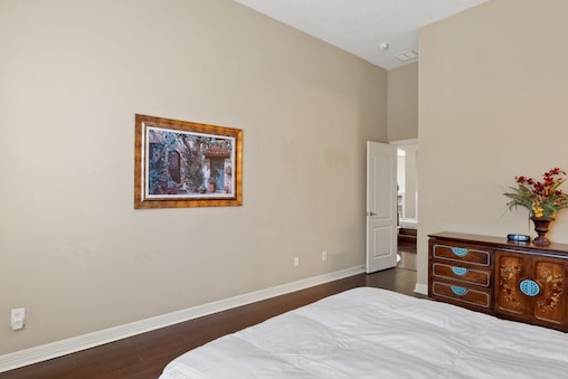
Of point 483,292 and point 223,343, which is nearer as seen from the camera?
point 223,343

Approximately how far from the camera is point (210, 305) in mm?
3567

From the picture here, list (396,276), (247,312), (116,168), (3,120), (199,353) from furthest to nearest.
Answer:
(396,276) → (247,312) → (116,168) → (3,120) → (199,353)

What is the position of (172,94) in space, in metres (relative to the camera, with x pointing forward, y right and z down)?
(3.24, -1.09, -0.92)

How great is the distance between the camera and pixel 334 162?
4937 mm

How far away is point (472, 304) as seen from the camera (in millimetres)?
3458

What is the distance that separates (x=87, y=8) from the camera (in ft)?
8.95

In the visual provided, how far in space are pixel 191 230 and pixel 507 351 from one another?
2.70 m

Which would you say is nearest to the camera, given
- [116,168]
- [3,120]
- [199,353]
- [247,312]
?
[199,353]

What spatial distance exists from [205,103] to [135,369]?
8.08 ft

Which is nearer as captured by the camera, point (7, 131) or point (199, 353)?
point (199, 353)

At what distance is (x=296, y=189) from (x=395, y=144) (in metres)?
2.33

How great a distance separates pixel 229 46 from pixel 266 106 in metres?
0.79

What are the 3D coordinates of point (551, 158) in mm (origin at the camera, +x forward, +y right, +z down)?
(3458, 2588, -306)

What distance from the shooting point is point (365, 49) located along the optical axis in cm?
502

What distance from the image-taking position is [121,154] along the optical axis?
9.56 ft

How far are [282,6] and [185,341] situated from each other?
3622 mm

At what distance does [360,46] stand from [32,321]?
4904 mm

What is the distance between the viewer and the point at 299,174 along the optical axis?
4.44 m

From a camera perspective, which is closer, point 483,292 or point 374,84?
point 483,292

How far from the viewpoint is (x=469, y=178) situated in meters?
4.00

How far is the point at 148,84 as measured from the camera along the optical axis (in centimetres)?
307

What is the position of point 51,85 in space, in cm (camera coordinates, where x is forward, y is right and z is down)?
(255, -182, -81)
